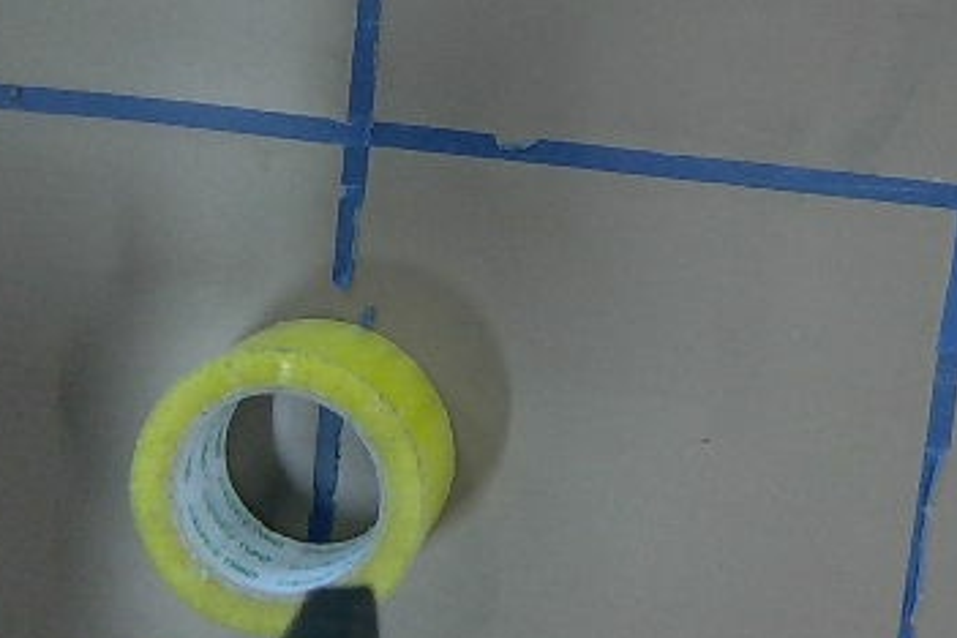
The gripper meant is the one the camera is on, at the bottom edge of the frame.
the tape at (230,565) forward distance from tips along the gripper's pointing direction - 30.3 cm.
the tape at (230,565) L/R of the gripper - Left.
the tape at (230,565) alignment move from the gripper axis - Left 17.8 cm; down 13.0 cm.
